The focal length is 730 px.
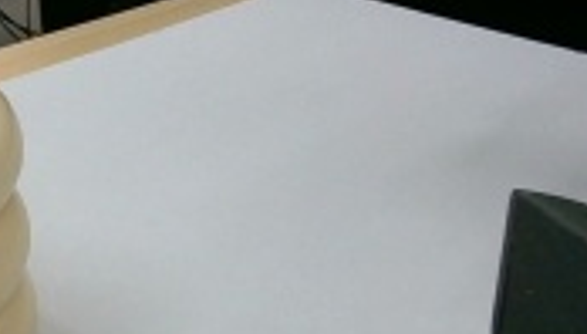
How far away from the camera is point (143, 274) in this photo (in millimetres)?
298

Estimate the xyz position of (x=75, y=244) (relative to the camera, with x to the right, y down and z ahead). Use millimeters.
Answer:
(-95, 34, 310)

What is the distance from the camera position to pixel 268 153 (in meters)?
0.404

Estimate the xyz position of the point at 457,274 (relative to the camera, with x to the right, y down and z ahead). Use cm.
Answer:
(6.8, 4.6, 32.7)

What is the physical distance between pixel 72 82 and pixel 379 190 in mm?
209

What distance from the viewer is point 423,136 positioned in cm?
44.3

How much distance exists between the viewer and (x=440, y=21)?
2.071ft

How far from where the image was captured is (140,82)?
1.542 ft

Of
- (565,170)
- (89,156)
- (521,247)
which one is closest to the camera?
(521,247)

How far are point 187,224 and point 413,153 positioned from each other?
0.148 m

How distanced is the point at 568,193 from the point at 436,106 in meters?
0.108

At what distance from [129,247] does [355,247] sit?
0.330 feet

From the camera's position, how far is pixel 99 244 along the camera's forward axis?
0.312 metres

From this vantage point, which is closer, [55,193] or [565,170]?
[55,193]

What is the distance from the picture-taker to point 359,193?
377 mm

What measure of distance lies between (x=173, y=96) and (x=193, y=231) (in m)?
0.148

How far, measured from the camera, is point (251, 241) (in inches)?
12.97

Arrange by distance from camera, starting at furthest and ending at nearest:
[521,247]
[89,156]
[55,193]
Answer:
[89,156] > [55,193] > [521,247]

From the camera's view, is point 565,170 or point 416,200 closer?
point 416,200

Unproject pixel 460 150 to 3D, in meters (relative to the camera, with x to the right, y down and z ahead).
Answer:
(0.091, -0.009, 0.430)

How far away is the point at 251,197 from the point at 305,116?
10.1 cm

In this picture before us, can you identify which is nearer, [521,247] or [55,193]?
[521,247]

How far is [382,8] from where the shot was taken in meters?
0.659
